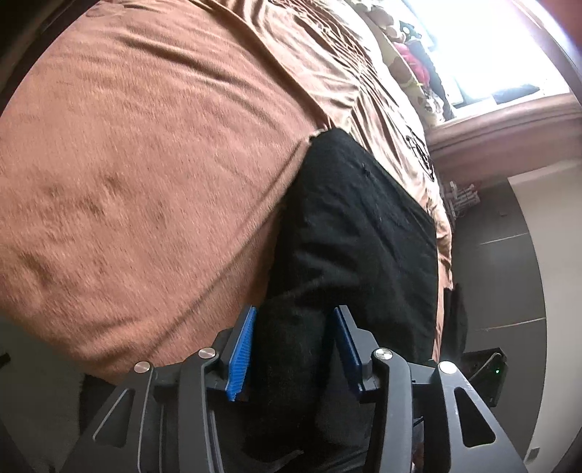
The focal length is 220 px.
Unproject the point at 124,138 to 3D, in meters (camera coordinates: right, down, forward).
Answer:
(-0.101, -0.068, 0.093)

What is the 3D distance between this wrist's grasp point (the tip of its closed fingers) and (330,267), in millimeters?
34

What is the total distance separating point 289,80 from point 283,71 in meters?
0.02

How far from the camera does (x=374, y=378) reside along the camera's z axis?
6.8cm

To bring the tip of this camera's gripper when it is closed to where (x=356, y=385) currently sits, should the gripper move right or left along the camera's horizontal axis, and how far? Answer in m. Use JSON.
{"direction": "right", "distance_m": 0.023}

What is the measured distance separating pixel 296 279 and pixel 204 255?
0.178 feet

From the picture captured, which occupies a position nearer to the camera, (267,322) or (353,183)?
(267,322)

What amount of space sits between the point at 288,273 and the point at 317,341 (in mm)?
41

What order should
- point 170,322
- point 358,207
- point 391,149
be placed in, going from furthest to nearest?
point 391,149, point 358,207, point 170,322

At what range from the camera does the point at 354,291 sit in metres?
0.14

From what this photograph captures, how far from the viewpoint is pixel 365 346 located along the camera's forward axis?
0.270 ft

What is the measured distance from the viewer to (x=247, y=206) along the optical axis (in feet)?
0.49

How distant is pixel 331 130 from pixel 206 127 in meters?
0.13

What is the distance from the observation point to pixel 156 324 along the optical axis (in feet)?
0.30

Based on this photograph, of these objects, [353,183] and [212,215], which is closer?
[212,215]

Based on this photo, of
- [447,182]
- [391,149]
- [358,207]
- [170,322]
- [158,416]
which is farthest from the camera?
[447,182]

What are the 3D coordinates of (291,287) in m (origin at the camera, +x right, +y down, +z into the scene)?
(0.000, 0.020, 0.124)

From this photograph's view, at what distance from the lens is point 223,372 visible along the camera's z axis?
0.227 ft

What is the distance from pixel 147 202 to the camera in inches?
3.98

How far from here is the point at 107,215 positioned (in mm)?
84

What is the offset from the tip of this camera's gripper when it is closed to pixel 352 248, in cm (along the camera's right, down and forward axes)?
(4.1, -3.6, 1.7)

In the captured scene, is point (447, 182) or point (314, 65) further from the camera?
point (447, 182)

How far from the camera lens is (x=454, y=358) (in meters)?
0.49

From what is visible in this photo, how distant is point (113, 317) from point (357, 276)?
14.4 centimetres

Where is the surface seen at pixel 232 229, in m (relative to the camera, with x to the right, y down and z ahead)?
(-0.038, -0.013, 0.137)

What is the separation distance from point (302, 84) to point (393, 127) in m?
0.37

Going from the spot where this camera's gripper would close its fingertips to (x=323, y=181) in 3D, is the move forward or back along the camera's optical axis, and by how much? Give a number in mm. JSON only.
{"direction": "forward", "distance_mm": 32}
